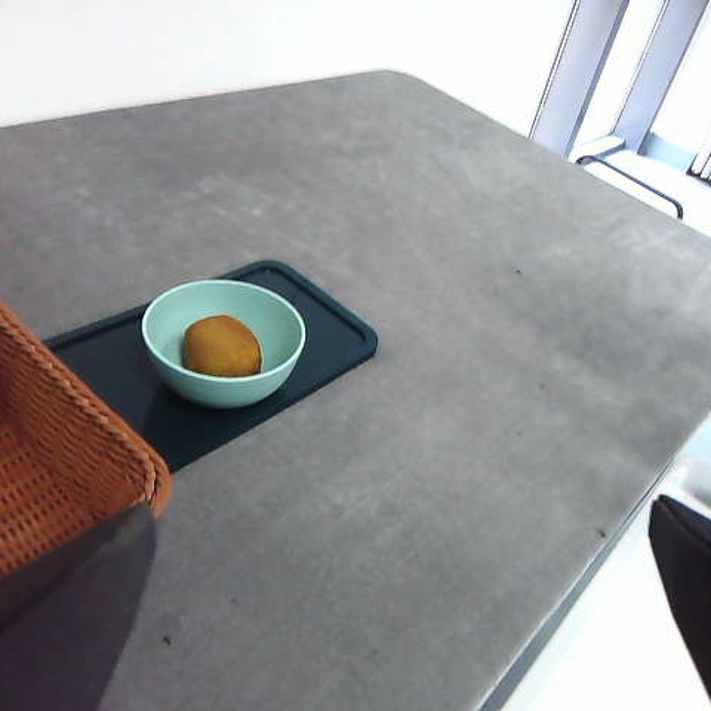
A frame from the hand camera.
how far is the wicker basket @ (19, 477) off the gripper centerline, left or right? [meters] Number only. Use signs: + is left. 0.251
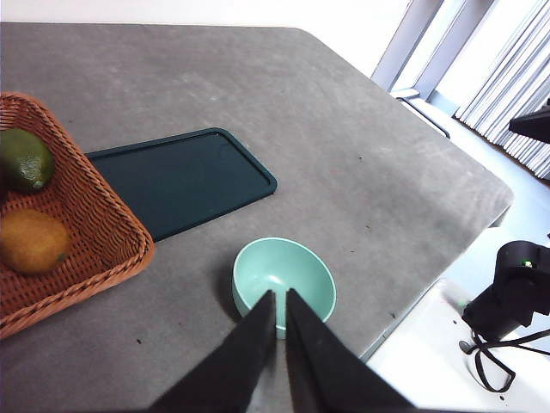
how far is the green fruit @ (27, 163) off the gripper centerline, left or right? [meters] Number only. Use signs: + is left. 0.266
